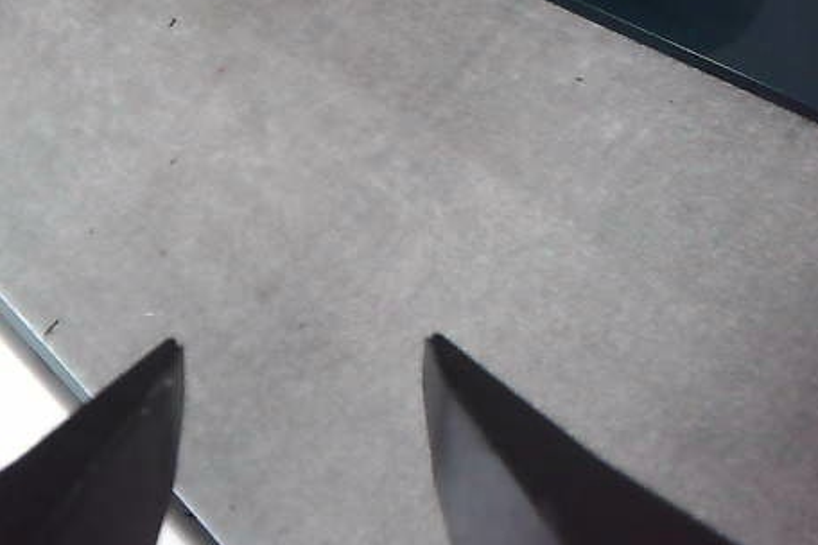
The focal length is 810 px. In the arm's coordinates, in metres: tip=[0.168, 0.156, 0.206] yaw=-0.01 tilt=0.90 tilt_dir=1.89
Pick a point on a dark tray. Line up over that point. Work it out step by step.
Dark tray: at (757, 2)
Spot straight below the gripper: (500, 486)
Offset right in the image ≈ 0.114 m
Offset up in the image ≈ 0.167 m
Image right, in the arm's axes = (cos(yaw), sin(yaw)) = (cos(-0.01), sin(-0.01)) = (1.000, -0.010)
Image up, in the arm's axes = (-sin(yaw), cos(yaw)) = (0.010, 1.000)
Move = offset right · image right + offset up · image up = 0.114 · (1.000, -0.010) + 0.167 · (0.010, 1.000) = (0.116, 0.166) m
Goal = tip + move = (0.168, 0.156) + (0.116, 0.166) = (0.284, 0.322) m
Distance to move = √(0.116² + 0.166²) = 0.203 m
Lined up to begin with (within 0.02 m)? 0.203 ≥ 0.02, so no
